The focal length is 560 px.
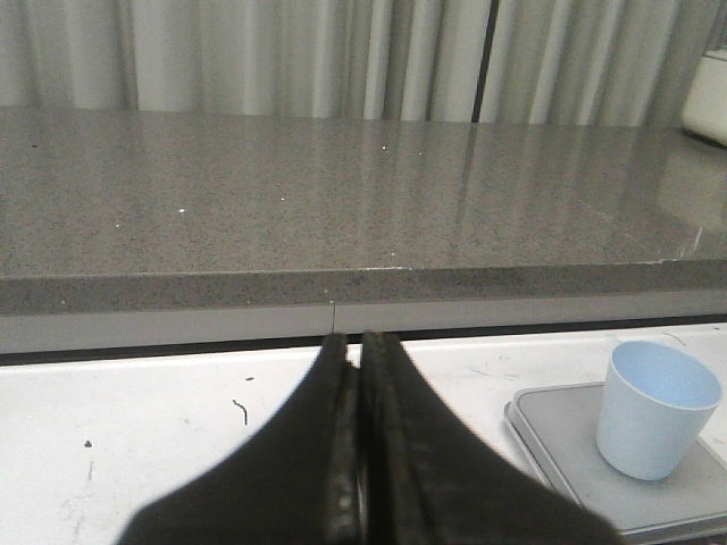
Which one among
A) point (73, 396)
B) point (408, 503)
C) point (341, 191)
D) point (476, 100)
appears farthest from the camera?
point (476, 100)

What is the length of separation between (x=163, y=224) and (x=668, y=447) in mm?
522

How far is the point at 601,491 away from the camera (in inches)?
16.10

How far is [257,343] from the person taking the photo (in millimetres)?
596

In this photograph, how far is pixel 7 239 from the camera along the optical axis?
22.34 inches

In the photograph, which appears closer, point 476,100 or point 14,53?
point 14,53

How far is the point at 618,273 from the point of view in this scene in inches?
24.73

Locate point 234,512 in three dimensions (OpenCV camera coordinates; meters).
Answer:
(-0.013, 0.027, 0.056)

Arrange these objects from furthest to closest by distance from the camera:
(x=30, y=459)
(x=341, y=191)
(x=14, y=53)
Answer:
1. (x=14, y=53)
2. (x=341, y=191)
3. (x=30, y=459)

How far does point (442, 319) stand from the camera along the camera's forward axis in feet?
2.03

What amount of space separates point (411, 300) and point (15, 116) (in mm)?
803

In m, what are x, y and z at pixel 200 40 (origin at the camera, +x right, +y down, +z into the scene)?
(-0.315, -0.398, 1.079)

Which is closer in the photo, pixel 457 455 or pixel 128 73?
pixel 457 455

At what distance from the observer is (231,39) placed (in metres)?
1.06

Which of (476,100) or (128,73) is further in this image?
(476,100)

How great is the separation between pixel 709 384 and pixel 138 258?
501 millimetres

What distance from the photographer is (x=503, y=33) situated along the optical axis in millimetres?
1133

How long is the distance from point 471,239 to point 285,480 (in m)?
0.60

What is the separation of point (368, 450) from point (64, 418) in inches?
18.74

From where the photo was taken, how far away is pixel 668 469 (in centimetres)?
41.1

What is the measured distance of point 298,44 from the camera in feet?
3.61

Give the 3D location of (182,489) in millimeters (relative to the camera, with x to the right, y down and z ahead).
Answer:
(-20, 26, 61)

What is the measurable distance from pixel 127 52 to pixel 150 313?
715 millimetres
